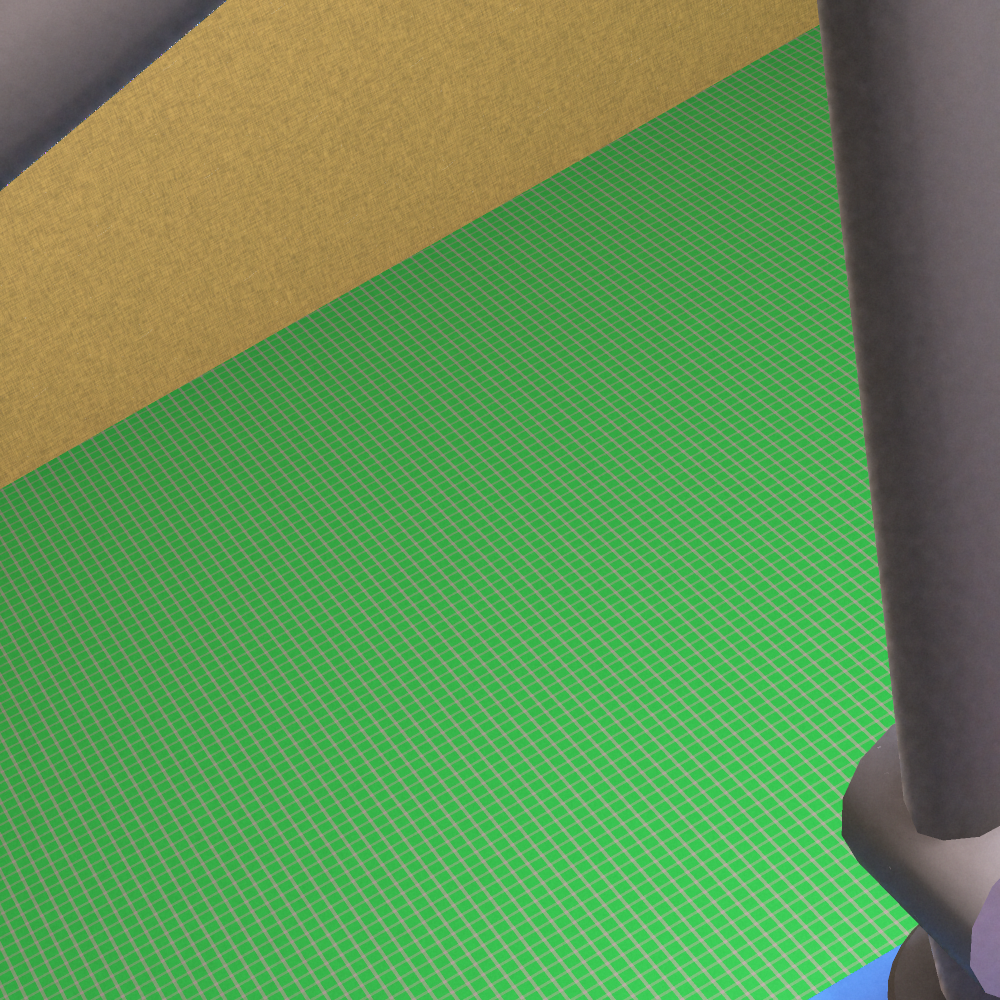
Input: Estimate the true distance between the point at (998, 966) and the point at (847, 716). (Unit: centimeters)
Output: 158
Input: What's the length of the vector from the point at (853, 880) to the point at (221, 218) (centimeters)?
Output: 145
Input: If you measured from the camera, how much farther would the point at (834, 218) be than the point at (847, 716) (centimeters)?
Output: 78
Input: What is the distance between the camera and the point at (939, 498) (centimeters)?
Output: 104
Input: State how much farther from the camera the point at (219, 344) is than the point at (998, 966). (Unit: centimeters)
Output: 246
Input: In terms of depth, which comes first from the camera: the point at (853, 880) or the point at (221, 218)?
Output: point at (853, 880)
